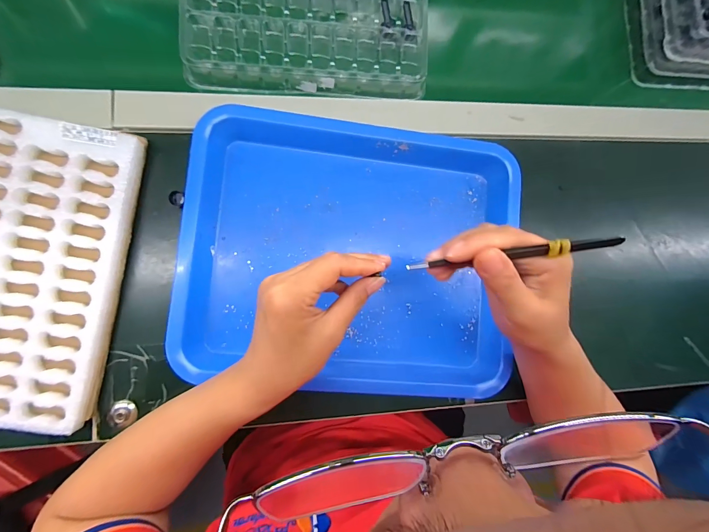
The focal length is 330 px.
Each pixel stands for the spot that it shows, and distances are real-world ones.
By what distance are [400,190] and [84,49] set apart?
47.4 cm

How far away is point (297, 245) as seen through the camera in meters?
0.34

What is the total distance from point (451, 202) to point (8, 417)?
459 millimetres

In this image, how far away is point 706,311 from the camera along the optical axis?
0.40 m

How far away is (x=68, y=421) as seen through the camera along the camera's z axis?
28.6 centimetres

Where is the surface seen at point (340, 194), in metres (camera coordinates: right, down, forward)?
(-0.015, -0.076, 0.351)

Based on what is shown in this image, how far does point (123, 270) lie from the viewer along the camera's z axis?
31.6 cm

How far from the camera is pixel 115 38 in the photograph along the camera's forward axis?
0.47 meters

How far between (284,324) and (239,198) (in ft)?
0.58

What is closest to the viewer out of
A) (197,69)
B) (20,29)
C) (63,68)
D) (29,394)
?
(29,394)

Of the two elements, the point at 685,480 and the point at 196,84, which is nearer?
the point at 196,84

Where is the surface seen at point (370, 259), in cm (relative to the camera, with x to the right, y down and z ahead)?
(1.2, -0.5, 24.0)

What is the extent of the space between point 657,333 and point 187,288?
0.53 metres

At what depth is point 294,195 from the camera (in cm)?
34.4

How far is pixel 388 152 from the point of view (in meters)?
0.35

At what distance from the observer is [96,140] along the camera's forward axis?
30.3cm

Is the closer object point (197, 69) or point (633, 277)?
point (197, 69)

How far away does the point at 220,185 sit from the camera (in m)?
0.33

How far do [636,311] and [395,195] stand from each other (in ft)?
1.06

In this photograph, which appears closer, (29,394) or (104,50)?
(29,394)

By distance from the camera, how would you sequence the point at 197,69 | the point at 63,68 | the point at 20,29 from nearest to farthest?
1. the point at 197,69
2. the point at 20,29
3. the point at 63,68

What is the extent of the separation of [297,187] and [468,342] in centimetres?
24.8

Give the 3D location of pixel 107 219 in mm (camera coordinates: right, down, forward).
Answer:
(-227, -43, 302)
